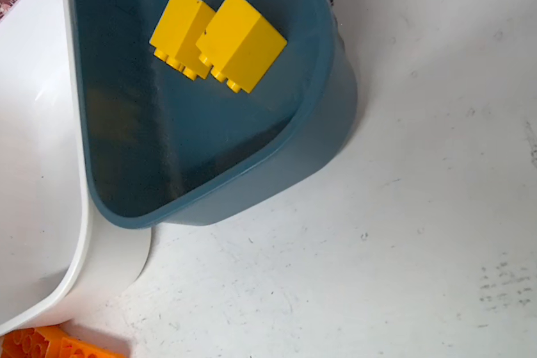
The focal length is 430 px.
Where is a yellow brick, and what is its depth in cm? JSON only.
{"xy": [242, 46], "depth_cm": 25.1}
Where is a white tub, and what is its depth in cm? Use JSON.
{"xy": [45, 259], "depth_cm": 37.6}
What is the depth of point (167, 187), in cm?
29.2
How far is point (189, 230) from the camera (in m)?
0.29
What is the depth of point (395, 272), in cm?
21.3
